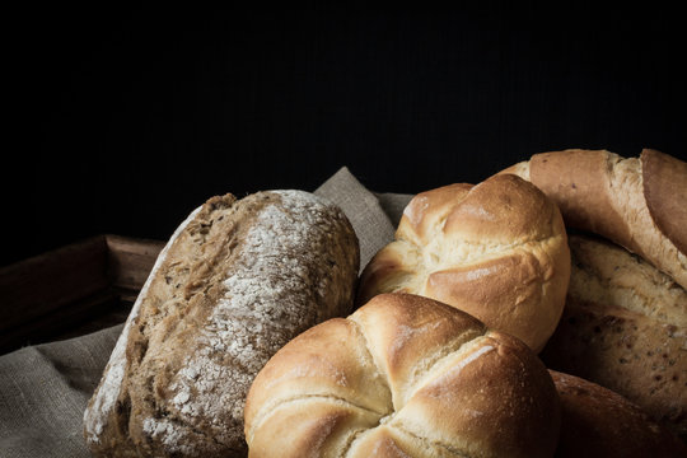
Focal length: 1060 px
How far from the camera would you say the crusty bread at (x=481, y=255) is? About 21.5 inches
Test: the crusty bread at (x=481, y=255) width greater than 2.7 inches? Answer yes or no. Yes
